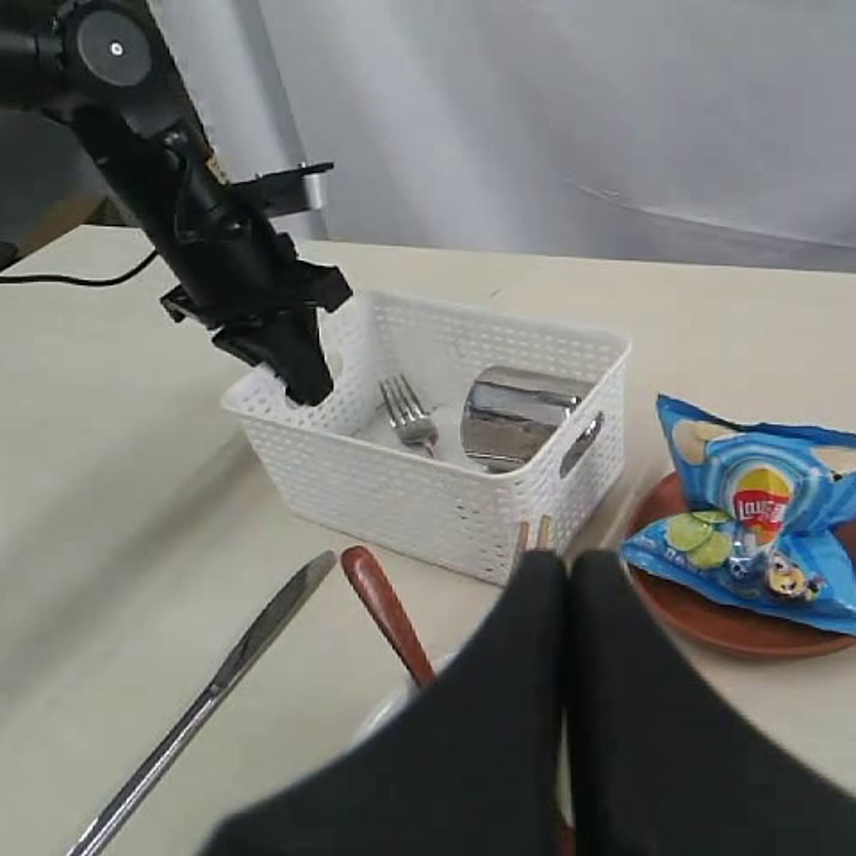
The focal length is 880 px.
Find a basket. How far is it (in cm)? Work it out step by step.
Location: (336, 462)
Opposite edges: (223, 399), (622, 469)
Size in the image = √((622 − 223)² + (469 − 399)²) = 405 px
Real size ≈ 24.7 cm
Distance = focal length × real size / size in the image = 880 × 24.7 / 405 = 53.7 cm
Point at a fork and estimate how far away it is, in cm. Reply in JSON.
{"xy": [411, 419], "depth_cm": 62.8}
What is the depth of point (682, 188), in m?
1.023
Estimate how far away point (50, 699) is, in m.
0.476
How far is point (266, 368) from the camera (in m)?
0.551
